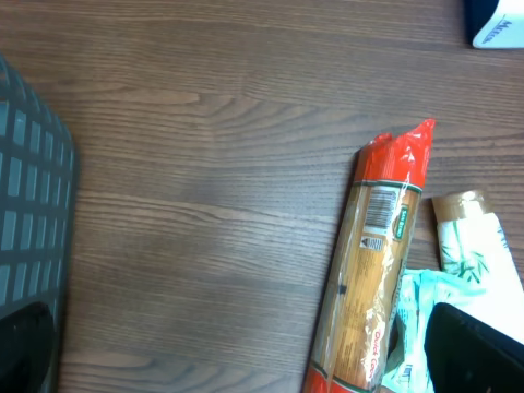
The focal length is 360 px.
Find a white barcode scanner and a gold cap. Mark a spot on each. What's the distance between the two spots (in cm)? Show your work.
White barcode scanner: pixel (508, 23), depth: about 35.3 cm
Gold cap: pixel (459, 205), depth: about 34.0 cm
Difference in the image plane: about 19.3 cm
Depth difference = 35.3 - 34.0 = 1.3 cm
Straight-line distance = sqrt(difference in the image plane^2 + depth difference^2) = sqrt(19.3^2 + 1.3^2) = 19.3 cm
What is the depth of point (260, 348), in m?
0.354
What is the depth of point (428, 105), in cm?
38.7
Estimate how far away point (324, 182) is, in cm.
37.6
